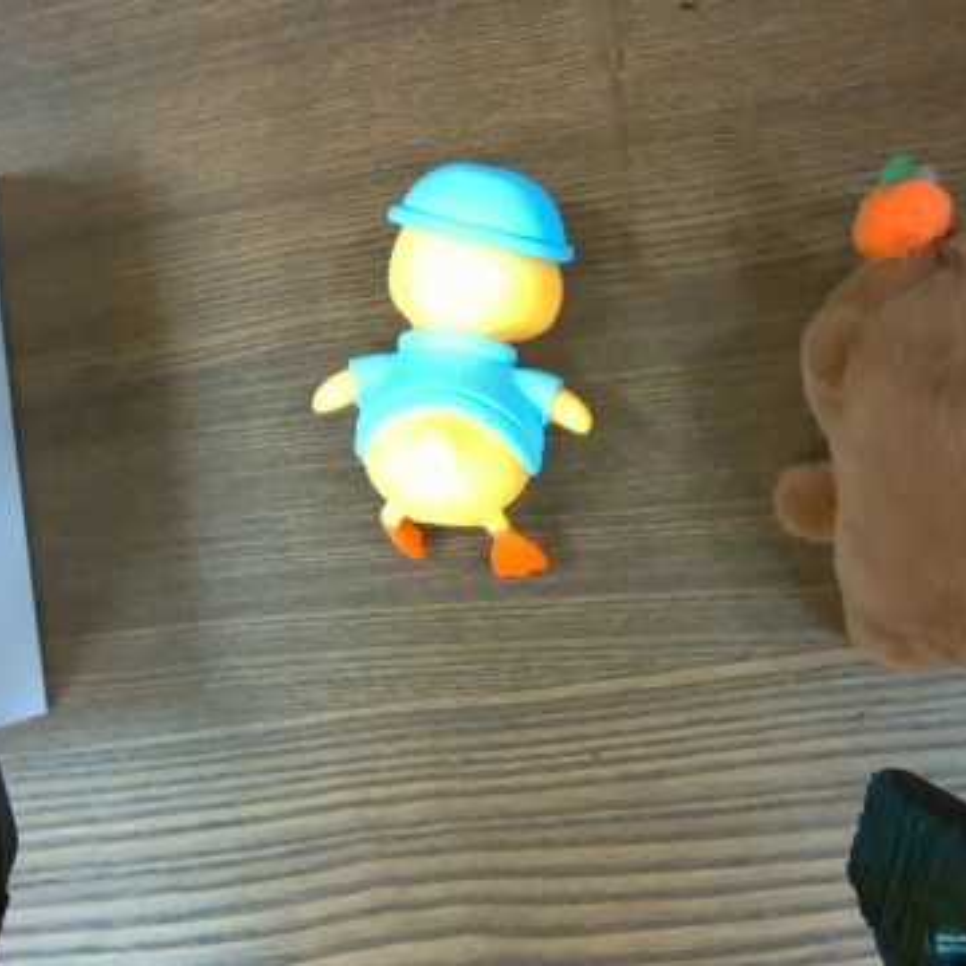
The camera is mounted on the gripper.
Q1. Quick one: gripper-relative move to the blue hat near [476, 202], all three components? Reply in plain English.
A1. Roughly 0.006 metres to the right, 0.042 metres up and 0.175 metres forward.

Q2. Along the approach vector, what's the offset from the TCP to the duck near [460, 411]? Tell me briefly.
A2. Looks like 0.143 metres.

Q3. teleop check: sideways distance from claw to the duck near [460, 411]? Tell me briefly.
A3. Roughly 0.002 metres to the right for the duck near [460, 411].

